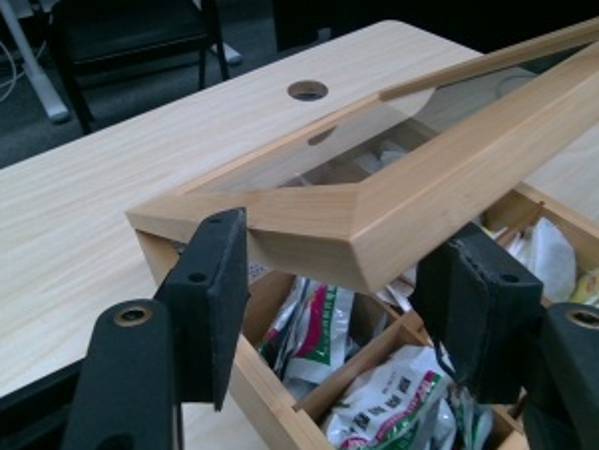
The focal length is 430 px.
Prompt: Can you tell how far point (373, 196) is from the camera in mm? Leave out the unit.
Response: 94

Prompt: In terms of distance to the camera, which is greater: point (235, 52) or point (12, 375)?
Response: point (235, 52)

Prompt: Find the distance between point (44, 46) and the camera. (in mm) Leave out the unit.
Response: 1856

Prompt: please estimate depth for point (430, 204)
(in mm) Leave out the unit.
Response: 87

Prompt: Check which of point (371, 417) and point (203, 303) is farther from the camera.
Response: point (371, 417)

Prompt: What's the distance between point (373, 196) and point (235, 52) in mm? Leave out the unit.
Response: 1926

